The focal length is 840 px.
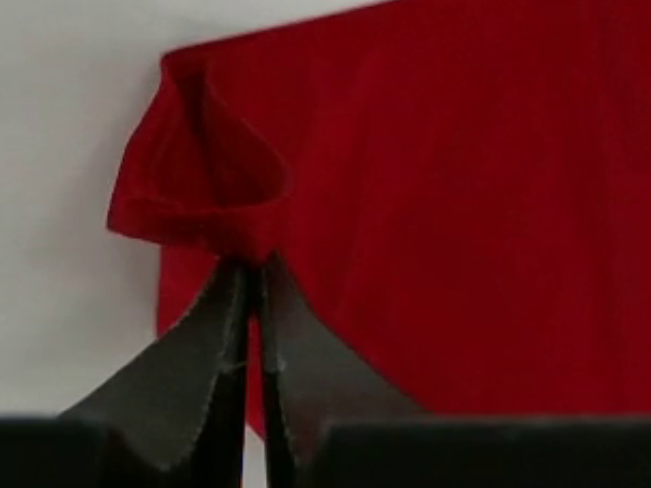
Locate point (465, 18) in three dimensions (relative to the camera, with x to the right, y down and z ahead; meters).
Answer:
(0.043, -0.070, 0.258)

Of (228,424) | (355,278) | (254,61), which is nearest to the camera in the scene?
(228,424)

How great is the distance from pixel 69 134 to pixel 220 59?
0.045 metres

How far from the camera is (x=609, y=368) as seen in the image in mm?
307

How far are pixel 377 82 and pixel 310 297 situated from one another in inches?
2.55

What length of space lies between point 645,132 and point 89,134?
0.200m

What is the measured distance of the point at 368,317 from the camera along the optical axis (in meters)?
0.251

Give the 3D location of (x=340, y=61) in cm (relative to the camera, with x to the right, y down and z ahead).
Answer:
(0.4, -5.2, 23.6)

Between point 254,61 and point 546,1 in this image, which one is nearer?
point 254,61

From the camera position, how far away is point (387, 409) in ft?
0.290

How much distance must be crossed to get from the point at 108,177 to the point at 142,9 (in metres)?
0.043

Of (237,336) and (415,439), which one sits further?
(237,336)

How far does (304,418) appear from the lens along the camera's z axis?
0.256ft

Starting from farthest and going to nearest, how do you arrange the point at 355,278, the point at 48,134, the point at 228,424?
the point at 355,278 > the point at 48,134 > the point at 228,424

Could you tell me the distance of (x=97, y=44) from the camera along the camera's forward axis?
0.659 feet

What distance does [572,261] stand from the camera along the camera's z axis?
29.3 cm

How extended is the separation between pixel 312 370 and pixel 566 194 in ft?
0.702

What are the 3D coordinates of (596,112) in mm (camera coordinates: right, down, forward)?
(92, -45, 291)

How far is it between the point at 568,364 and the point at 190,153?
15.8cm

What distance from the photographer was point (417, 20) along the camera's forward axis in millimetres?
249

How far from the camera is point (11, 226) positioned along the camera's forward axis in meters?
0.197

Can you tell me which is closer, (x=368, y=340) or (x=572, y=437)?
(x=572, y=437)

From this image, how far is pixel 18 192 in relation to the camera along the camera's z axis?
19.6 cm
